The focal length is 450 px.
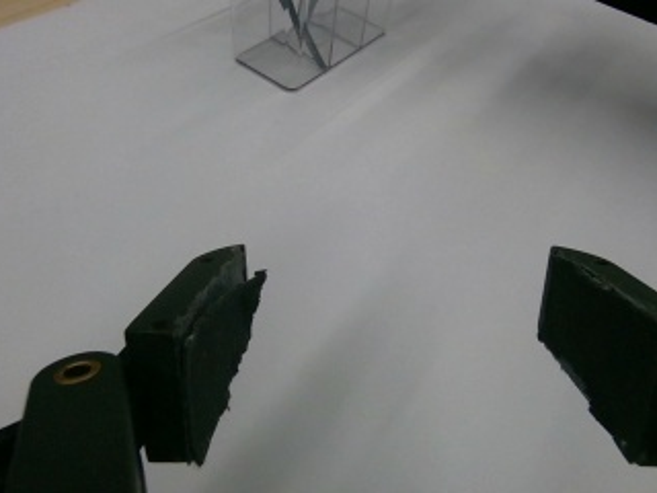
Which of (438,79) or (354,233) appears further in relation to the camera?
(438,79)

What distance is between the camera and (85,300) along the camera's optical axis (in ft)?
0.711

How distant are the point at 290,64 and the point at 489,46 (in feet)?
0.614

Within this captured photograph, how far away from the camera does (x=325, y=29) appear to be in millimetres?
310

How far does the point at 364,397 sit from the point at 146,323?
0.486 ft

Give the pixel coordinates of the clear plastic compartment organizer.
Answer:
(306, 40)

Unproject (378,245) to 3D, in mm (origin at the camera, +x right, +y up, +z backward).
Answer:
(29, 1, -249)

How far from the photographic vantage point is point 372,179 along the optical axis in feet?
0.912

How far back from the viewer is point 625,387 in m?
0.073

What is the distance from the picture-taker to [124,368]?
0.227ft

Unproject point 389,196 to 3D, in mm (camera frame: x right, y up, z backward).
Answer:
(38, 31, -272)

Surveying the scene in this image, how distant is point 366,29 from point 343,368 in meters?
0.272

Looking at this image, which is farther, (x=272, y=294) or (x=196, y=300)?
(x=272, y=294)

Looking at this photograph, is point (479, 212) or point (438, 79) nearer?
point (479, 212)

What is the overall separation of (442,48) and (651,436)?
1.208 feet

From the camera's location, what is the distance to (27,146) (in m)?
0.269

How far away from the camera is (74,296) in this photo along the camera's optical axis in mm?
217

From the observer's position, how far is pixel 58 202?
9.77 inches
